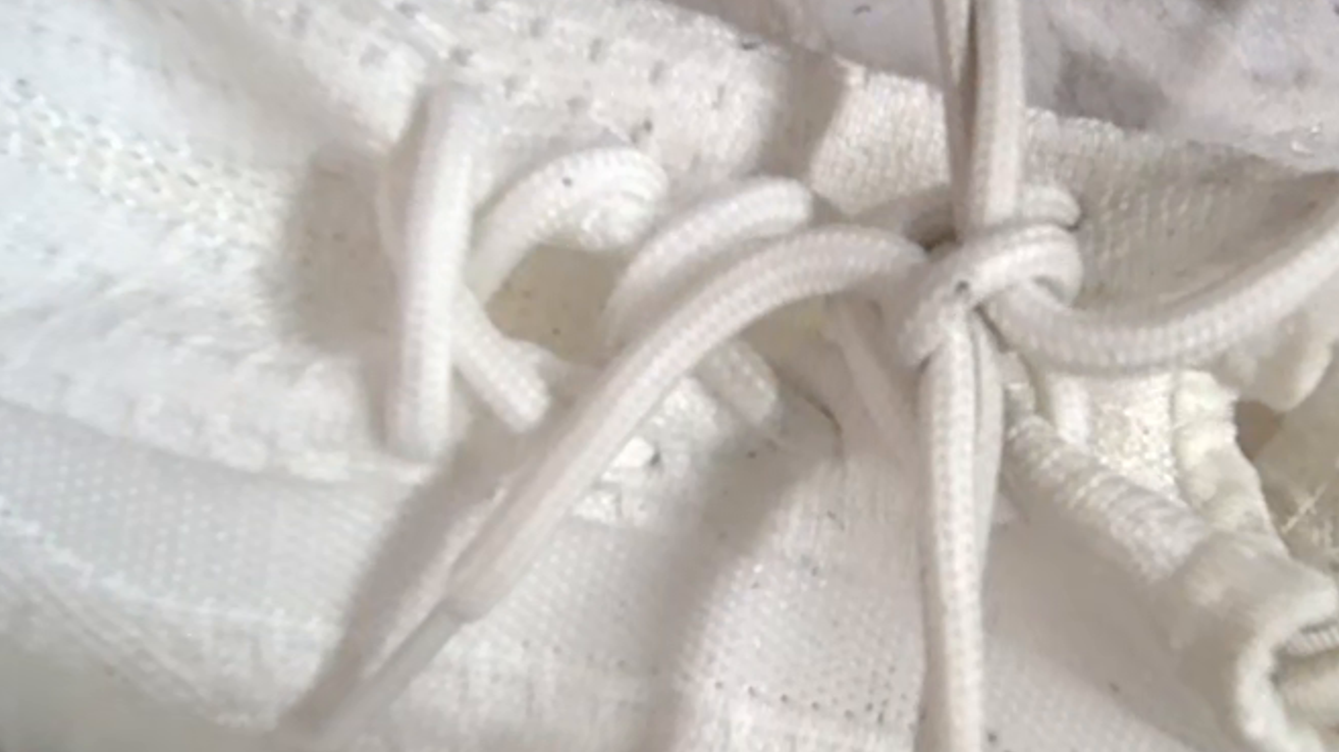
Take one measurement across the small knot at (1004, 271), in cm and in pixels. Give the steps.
Actual size: about 1.6 cm
Endpoints: (889, 324), (1074, 240)
Apparent size = sqrt((1074 - 889)^2 + (324 - 240)^2) = 203 px
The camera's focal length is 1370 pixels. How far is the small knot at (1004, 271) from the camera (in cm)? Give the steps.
Depth = focal length * actual size / apparent size = 1370 * 1.6 / 203 = 10.8 cm
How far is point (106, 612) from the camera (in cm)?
11.7
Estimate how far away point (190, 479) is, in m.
0.116
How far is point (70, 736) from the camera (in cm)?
12.6
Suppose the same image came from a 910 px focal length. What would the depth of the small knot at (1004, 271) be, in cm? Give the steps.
Depth = focal length * actual size / apparent size = 910 * 1.6 / 203 = 7.2 cm
